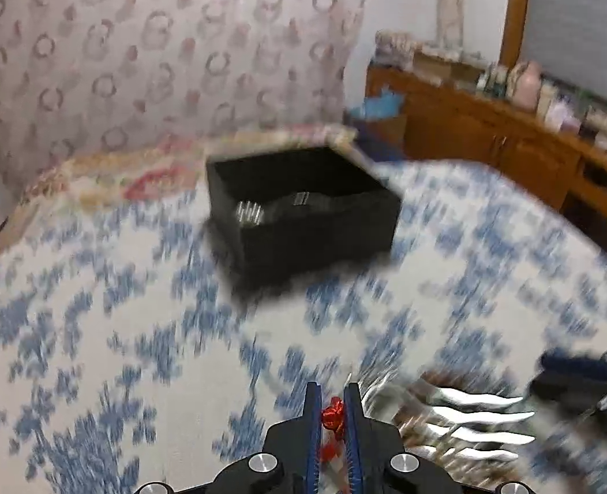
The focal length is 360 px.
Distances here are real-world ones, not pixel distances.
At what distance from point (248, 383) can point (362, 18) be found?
7.657ft

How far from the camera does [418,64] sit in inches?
68.06

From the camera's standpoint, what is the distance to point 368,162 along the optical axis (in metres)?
1.206

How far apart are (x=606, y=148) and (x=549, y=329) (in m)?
1.505

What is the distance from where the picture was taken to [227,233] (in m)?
0.275

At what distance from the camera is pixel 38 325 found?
221 mm

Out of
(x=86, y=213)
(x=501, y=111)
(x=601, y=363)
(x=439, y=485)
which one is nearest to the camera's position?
(x=439, y=485)

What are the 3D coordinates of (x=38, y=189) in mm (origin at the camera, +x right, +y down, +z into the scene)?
(-944, -250, 1003)

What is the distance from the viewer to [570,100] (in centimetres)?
122.8

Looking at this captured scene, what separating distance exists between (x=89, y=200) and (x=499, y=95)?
1908mm

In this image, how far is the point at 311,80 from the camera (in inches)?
80.47

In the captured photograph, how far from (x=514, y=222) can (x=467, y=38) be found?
6.709ft

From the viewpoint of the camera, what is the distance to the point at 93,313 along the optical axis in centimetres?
23.3

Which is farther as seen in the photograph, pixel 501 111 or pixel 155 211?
pixel 501 111

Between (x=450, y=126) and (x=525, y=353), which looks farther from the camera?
(x=450, y=126)

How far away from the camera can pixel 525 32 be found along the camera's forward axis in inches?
56.81

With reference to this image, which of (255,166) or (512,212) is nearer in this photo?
(255,166)

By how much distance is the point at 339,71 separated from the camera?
81.16 inches

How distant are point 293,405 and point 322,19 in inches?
86.97

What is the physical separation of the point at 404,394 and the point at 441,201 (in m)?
0.277

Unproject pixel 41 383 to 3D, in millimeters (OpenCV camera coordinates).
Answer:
(-180, 81, 178)

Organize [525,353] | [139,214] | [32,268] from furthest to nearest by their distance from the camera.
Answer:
[139,214] → [32,268] → [525,353]

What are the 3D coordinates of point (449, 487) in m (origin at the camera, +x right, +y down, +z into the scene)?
(0.031, 0.051, 0.059)
